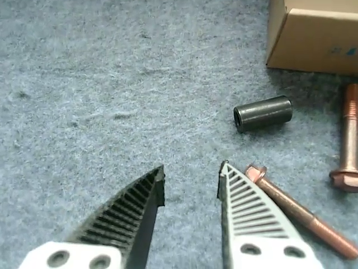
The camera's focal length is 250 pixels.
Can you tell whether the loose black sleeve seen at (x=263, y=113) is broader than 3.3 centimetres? No.
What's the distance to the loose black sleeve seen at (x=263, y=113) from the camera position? 0.16 metres.
